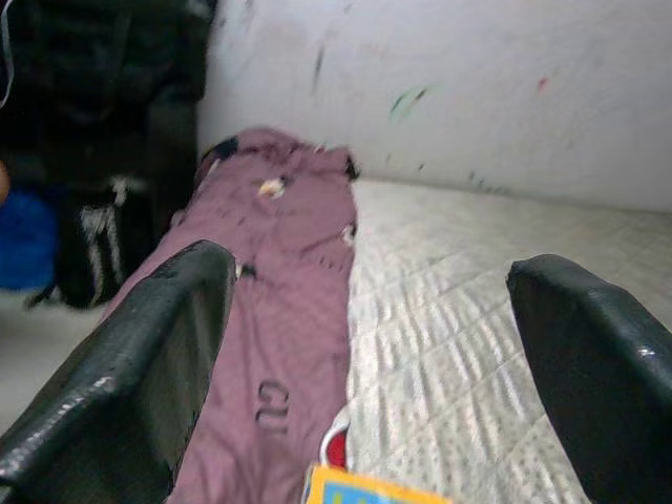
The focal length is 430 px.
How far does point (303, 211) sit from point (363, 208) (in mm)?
210

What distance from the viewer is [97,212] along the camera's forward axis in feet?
3.711

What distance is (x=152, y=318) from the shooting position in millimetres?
65

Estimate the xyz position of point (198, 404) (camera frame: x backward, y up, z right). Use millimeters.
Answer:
(-82, -30, -26)

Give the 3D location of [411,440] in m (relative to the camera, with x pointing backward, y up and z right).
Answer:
(-0.527, -0.240, 0.094)

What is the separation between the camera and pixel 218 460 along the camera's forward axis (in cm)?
39.1

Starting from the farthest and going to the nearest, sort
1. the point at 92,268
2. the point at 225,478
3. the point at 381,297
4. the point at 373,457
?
the point at 92,268 > the point at 381,297 > the point at 373,457 > the point at 225,478

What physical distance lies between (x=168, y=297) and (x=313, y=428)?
465 millimetres

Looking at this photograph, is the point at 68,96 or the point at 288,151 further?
the point at 288,151

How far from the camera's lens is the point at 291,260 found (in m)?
0.821

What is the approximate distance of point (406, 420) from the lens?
55.0 cm

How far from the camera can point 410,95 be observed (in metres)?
1.308

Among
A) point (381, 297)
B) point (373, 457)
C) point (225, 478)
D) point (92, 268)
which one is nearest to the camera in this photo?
point (225, 478)

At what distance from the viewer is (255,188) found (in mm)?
1113

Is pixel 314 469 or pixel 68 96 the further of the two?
pixel 68 96

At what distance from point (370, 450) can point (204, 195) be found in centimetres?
77.6

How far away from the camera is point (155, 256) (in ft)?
2.670

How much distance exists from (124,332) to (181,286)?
0.012 m

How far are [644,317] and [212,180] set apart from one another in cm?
118.8

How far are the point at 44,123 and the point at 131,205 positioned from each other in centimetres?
26.9

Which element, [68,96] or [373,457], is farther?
[68,96]

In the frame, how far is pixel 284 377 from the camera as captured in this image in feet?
1.822

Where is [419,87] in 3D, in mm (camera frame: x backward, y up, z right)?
(-1298, 489, 258)
